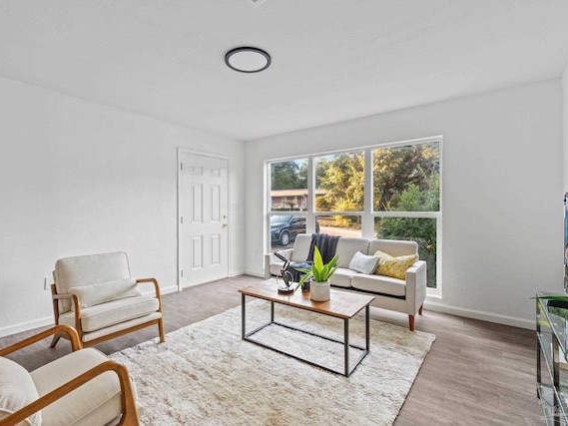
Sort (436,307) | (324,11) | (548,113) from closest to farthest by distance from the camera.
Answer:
(324,11) < (548,113) < (436,307)

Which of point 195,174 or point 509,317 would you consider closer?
point 509,317

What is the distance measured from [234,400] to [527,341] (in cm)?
267

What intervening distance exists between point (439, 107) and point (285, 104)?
182cm

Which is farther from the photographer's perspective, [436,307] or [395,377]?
[436,307]

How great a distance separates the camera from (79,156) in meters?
3.22

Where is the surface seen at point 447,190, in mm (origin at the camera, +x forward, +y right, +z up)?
(3426, 1908, 269)

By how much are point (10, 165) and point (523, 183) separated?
5.12 m

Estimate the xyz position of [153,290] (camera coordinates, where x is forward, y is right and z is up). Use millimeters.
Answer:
(3954, -1825, -1083)

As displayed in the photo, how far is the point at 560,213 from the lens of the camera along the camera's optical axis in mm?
2837

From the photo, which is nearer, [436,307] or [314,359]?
[314,359]

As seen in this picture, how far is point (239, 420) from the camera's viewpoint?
1.66 metres

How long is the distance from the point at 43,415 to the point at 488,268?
149 inches

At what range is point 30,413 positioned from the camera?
39.3 inches

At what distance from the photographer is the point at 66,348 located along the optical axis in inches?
97.0

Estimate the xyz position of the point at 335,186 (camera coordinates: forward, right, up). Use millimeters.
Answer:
(4401, 782, 410)

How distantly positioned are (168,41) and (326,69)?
134 cm

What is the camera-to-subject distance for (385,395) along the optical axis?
190 cm

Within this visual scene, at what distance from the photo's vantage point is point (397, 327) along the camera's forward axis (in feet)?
9.73

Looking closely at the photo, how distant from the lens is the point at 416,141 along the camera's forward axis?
144 inches

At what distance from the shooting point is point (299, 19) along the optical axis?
6.27 ft

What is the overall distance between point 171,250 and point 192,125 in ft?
6.20

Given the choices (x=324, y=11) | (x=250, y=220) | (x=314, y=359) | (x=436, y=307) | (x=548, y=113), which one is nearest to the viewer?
(x=324, y=11)
